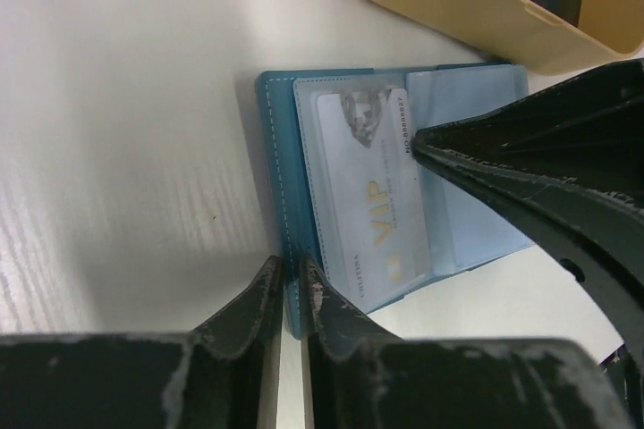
> I'm curious how long the pale credit card at <363, 116> is. Measure in m. Format: JSON
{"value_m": 0.089}
